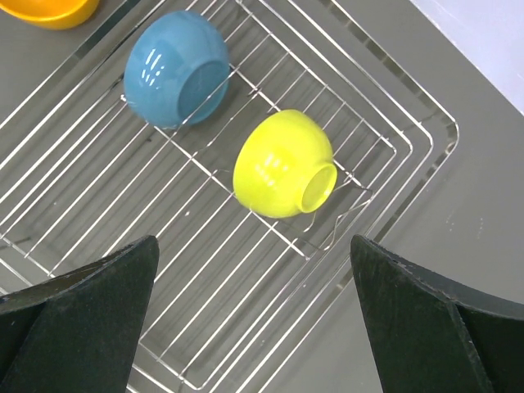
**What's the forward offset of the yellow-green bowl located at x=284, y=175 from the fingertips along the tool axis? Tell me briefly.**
Close to 12.0 centimetres.

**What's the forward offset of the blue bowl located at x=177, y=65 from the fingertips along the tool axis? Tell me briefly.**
Close to 18.6 centimetres.

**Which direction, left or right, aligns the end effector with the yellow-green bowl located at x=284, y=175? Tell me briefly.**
From what I can see, right.

